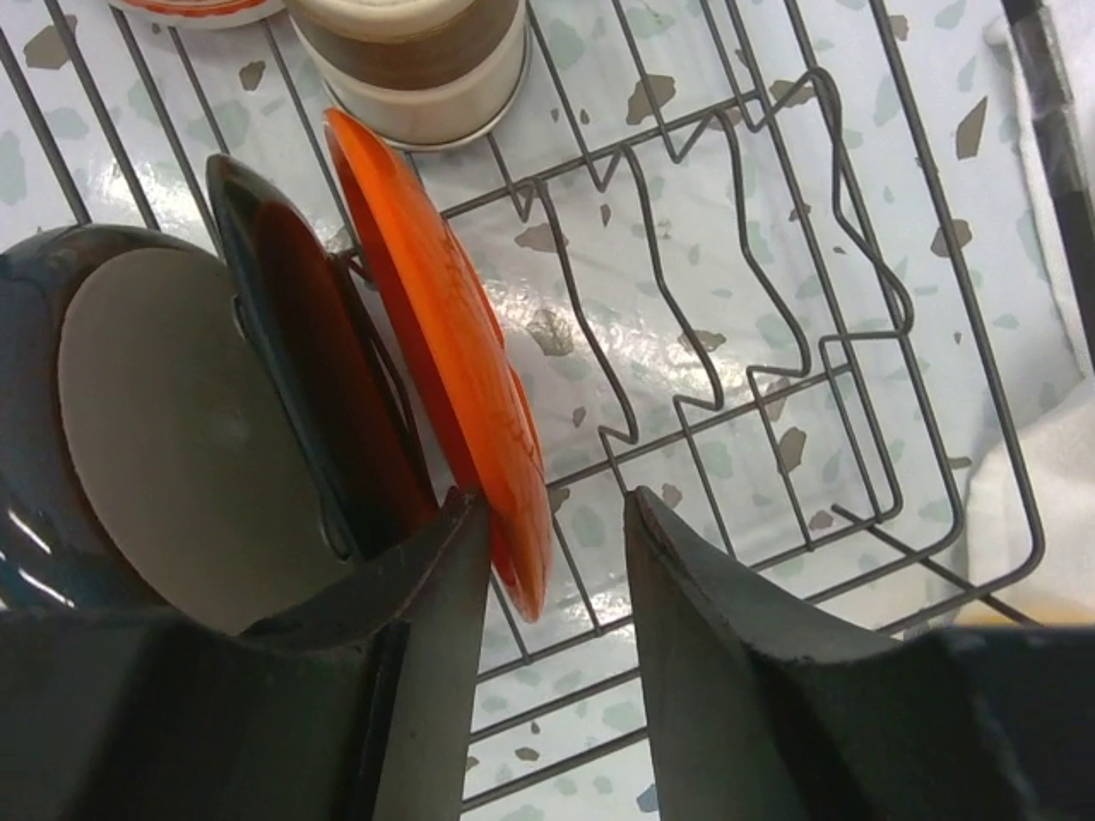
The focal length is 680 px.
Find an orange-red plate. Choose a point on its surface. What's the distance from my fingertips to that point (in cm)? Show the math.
Where the fingertips would meet: pixel (554, 502), depth ~ 14.9 cm
Orange-red plate: pixel (423, 274), depth ~ 12.6 cm
Forward = object depth - fingertip depth = 12.6 - 14.9 = -2.3 cm
Right of the fingertips ~ -2.4 cm
Down from the fingertips ~ -4.5 cm
Distance = sqrt(forward**2 + right**2 + down**2) = sqrt((-2.3)**2 + (-2.4)**2 + (-4.5)**2) = 5.6 cm
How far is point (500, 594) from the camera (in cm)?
28.1
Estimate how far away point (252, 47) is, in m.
0.256
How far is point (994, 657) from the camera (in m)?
0.033
